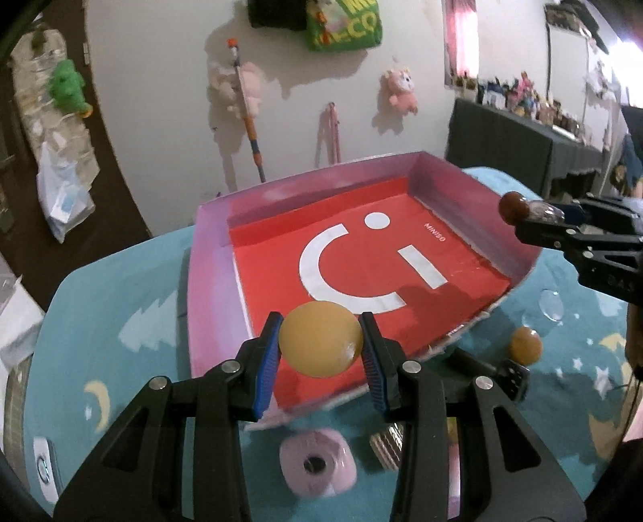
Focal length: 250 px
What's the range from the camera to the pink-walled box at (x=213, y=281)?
About 20.7 centimetres
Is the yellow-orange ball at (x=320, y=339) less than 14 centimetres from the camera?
Yes
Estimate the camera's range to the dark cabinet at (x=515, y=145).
About 80.3 centimetres
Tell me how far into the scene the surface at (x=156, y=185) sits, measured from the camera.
About 100.1 centimetres
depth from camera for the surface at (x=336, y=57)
About 84.0 centimetres
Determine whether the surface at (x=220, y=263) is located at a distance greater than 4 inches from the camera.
Yes
